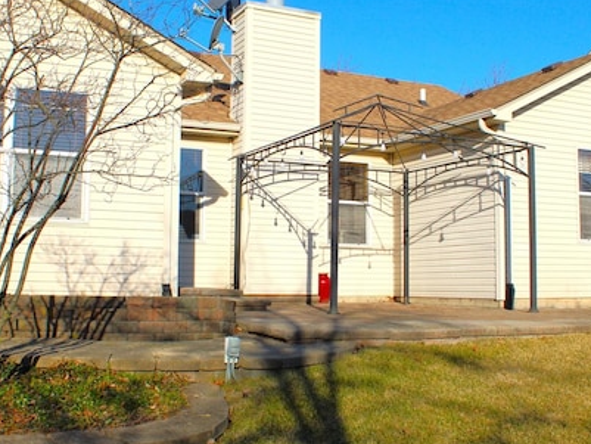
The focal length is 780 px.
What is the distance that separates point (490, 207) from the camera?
1223 centimetres

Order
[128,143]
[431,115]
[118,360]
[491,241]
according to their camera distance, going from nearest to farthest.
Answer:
[118,360]
[128,143]
[491,241]
[431,115]

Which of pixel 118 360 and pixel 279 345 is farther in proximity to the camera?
pixel 279 345

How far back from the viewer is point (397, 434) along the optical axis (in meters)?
5.21

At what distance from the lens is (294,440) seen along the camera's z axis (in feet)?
16.8

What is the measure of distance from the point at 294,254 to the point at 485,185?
3231 millimetres

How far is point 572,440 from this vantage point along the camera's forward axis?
17.0 ft

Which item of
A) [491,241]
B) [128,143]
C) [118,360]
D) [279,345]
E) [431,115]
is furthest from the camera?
[431,115]

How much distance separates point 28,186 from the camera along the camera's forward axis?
528cm

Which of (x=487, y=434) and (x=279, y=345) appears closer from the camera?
(x=487, y=434)

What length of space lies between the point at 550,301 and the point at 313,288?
12.3 feet

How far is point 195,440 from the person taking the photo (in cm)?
485

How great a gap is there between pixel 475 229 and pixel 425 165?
1.64 m

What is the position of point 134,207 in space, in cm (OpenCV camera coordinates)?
(-188, -17, 911)

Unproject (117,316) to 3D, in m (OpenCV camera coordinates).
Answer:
(-1.74, 0.92, 7.62)

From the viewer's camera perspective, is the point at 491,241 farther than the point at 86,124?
Yes

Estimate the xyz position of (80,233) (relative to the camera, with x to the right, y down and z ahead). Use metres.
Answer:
(-2.46, 0.13, 8.91)

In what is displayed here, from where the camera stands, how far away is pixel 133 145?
8966 mm

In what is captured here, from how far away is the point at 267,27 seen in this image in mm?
12582

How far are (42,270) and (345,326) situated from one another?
3524 mm

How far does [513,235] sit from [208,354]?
22.7 ft

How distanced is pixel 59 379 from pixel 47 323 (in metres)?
1.75

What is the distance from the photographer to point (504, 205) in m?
12.0
